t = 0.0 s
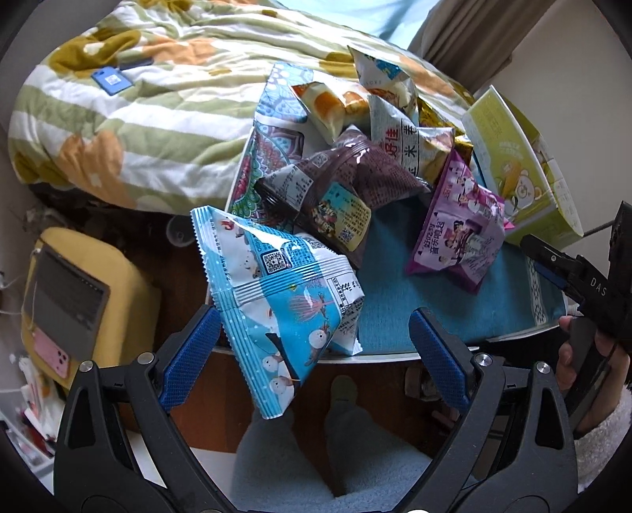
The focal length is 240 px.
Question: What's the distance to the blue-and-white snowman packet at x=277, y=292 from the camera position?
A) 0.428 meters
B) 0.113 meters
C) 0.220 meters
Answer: B

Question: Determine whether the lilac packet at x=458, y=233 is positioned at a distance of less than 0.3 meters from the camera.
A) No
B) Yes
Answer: B

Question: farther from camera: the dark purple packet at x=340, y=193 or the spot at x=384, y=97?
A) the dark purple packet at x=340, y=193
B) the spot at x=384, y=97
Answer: B

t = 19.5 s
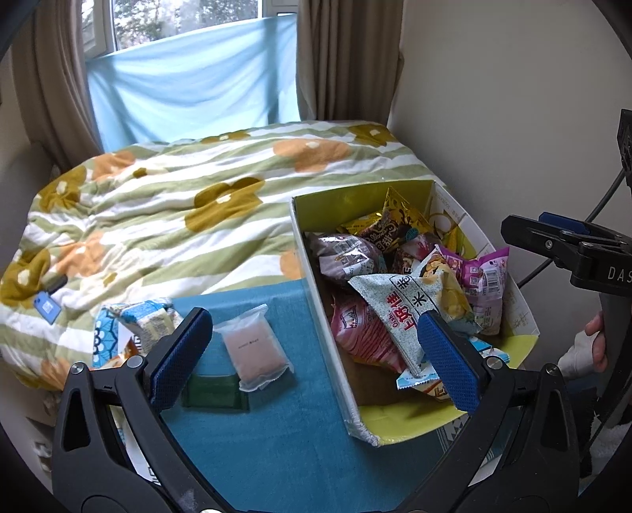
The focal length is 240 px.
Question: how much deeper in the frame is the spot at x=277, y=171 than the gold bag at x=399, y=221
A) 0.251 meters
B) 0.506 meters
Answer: B

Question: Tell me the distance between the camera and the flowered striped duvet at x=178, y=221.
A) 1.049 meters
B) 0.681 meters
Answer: B

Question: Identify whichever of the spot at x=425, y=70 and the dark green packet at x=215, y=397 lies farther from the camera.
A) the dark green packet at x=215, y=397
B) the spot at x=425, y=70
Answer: B

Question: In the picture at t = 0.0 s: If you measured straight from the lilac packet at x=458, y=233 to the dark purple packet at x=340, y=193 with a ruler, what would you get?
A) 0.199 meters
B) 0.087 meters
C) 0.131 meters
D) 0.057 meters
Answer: C

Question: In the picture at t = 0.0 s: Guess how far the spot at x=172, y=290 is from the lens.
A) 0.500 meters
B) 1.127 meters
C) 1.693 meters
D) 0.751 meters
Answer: D

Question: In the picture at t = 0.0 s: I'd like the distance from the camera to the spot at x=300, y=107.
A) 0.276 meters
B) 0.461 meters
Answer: A

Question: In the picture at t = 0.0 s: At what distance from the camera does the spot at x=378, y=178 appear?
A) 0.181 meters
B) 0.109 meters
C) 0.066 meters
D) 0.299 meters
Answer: A

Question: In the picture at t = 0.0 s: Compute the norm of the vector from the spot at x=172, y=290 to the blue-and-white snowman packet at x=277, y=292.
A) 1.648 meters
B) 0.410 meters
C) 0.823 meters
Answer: C

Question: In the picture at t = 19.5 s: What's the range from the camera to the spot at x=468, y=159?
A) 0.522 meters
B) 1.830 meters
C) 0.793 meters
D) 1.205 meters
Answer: C

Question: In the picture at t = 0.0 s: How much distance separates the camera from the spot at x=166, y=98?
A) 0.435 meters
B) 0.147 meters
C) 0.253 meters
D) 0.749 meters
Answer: A

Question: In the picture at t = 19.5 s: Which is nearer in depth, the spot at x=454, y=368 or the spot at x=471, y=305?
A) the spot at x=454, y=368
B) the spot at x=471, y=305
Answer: A

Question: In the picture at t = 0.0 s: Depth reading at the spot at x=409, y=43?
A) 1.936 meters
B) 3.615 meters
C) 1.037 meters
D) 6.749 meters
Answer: C

